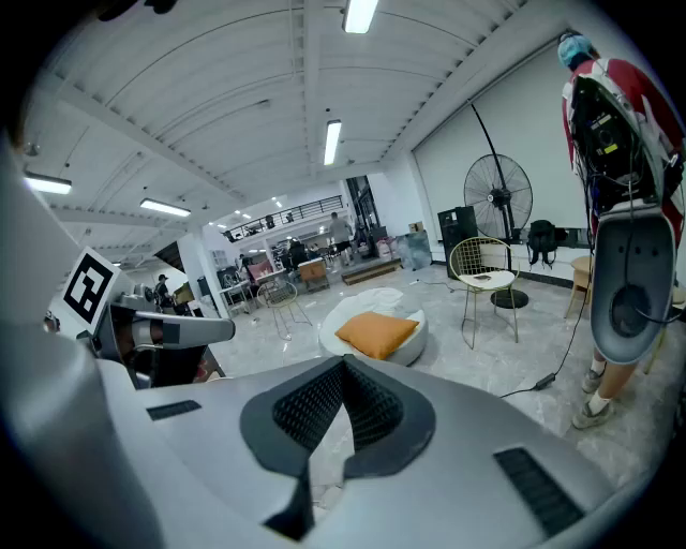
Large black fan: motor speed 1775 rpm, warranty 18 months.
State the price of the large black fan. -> Can't tell from the photo.
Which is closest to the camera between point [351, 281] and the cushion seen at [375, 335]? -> cushion seen at [375, 335]
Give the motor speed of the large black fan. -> 1775 rpm
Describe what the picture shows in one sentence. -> A fisheye view from a gripper shows a bright, open indoor space with an orange cushion on a round white seat, wire chairs, a large black fan, and a person wearing a backpack-like device on the right.
